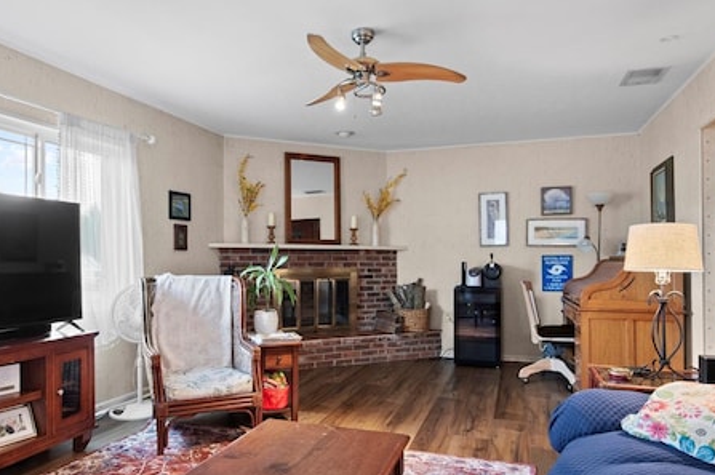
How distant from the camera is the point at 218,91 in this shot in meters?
3.79

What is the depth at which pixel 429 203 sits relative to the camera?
5.81 metres

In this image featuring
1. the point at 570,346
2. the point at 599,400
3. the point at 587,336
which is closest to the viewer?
the point at 599,400

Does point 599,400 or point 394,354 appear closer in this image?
point 599,400

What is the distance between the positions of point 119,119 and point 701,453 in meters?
3.92

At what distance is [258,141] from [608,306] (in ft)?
12.0

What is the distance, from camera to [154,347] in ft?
9.67

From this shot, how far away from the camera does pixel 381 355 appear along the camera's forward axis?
17.5ft

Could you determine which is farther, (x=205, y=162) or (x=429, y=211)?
(x=429, y=211)

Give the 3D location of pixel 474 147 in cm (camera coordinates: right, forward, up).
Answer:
(129, 567, 99)

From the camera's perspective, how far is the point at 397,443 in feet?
5.95

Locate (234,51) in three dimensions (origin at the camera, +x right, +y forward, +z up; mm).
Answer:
(-763, 3048, 1136)

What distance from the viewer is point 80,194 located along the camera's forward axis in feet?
10.7

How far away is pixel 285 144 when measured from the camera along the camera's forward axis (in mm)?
5424

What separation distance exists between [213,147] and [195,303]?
2.13 meters

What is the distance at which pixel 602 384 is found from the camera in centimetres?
245

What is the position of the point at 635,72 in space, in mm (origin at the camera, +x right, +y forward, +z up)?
(1894, 3572, 1120)

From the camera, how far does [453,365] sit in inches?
203

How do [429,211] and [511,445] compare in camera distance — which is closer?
[511,445]

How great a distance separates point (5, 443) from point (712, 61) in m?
4.62

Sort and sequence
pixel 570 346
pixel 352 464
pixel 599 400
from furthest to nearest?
pixel 570 346 > pixel 599 400 > pixel 352 464

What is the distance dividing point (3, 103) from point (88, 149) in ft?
1.92

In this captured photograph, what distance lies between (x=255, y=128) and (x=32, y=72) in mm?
2137
